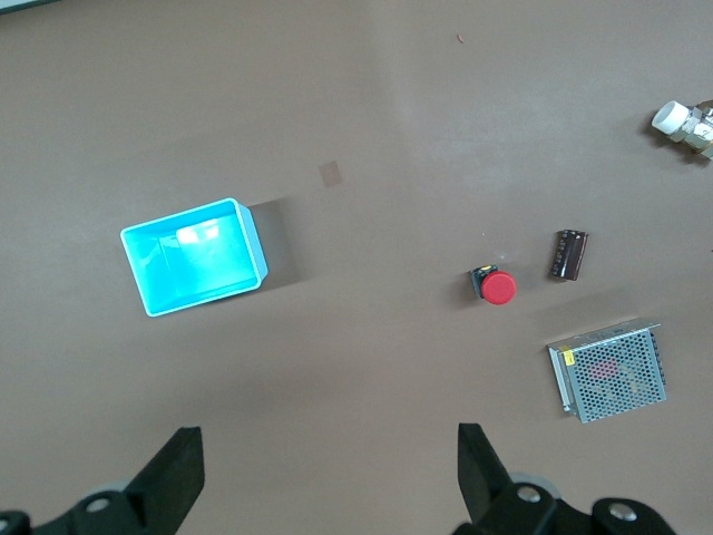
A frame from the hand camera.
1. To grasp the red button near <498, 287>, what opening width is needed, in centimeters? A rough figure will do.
4 centimeters
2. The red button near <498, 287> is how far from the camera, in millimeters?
489 millimeters
